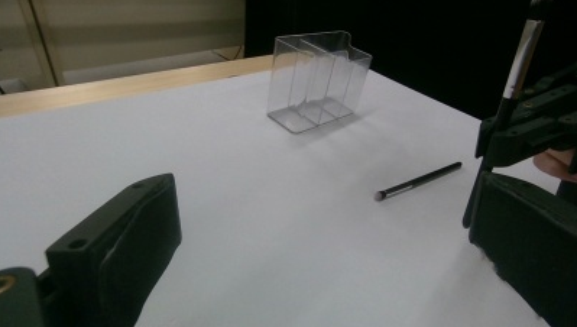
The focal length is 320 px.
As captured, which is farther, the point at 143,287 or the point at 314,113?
the point at 314,113

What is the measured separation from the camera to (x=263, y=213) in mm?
276

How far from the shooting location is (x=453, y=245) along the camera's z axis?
0.283 meters

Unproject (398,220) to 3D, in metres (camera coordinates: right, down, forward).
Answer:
(0.105, 0.054, 0.296)

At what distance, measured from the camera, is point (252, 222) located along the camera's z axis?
266 mm

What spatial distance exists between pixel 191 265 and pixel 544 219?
21.2cm

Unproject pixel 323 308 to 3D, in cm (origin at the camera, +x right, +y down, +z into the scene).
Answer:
(2.4, 10.0, 21.4)

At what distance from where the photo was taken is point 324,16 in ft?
3.779

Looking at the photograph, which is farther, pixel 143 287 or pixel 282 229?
pixel 282 229

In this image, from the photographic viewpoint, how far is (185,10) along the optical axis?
1.489 meters

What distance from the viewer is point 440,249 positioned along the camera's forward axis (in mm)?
276

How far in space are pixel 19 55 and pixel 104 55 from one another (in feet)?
0.935

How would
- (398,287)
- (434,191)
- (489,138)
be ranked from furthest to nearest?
(434,191) > (398,287) > (489,138)

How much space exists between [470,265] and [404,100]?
331 millimetres

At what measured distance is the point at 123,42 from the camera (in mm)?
1373

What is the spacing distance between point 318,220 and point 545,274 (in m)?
0.222

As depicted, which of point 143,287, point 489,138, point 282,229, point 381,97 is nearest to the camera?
point 143,287

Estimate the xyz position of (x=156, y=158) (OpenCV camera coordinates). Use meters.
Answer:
(-0.130, -0.005, 0.311)

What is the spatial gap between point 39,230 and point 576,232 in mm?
290

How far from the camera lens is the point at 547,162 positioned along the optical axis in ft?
0.819

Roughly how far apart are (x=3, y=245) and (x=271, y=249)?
7.22 inches

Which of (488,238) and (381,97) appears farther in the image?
(381,97)

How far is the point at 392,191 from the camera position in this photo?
0.322 m
